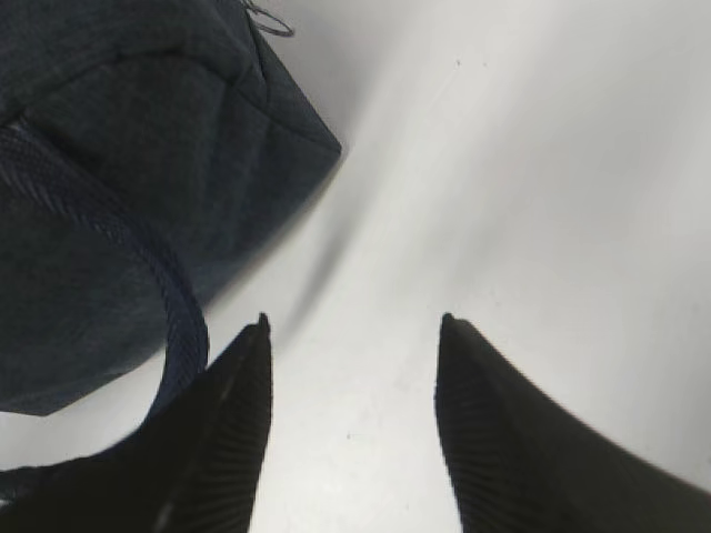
| estimated depth of the bag at 112,167 | 15.4 cm |
| the spot at 551,406 z-depth | 8.5 cm |
| distance from camera to the spot at 368,310 | 29.4 cm |
| real distance the spot at 108,414 to the bag at 112,167 | 21.4 cm |
| the spot at 642,440 vs the spot at 108,414 nearer | the spot at 642,440 |
| camera depth of the spot at 402,176 | 29.9 cm |
| the spot at 474,162 distance from viewpoint | 29.3 cm |
| depth at the spot at 259,499 | 29.3 cm |
